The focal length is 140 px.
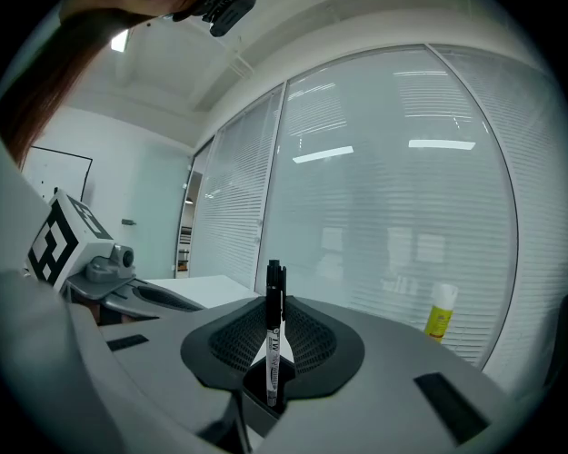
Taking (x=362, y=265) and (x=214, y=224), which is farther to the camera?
(x=214, y=224)

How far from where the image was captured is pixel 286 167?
0.669 meters

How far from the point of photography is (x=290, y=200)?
0.629m

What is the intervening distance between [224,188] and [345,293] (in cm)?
106.4

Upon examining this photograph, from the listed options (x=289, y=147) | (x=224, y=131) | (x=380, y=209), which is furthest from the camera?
(x=224, y=131)

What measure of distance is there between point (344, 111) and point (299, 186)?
0.435 m

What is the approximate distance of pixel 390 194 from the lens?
387 millimetres

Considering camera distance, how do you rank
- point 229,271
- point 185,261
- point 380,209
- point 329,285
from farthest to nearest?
1. point 185,261
2. point 229,271
3. point 329,285
4. point 380,209

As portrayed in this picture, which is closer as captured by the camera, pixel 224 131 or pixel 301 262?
pixel 301 262

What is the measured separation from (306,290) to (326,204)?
35.0 cm

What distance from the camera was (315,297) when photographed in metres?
0.493

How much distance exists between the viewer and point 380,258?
386 millimetres

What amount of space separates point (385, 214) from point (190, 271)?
1685 millimetres

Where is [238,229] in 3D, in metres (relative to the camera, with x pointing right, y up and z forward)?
(-0.281, -0.014, 0.825)

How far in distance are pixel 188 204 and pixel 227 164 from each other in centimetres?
140.4

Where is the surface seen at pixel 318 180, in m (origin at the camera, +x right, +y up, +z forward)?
(0.146, 0.197, 0.556)

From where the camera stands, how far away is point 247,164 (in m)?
0.883

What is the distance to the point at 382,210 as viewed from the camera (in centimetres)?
40.0

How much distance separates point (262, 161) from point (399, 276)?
2.853 ft

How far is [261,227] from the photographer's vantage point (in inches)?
27.61

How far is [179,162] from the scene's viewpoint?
1.778m

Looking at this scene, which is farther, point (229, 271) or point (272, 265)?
point (229, 271)

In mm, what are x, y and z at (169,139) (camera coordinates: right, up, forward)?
(-1830, 1420, 1599)
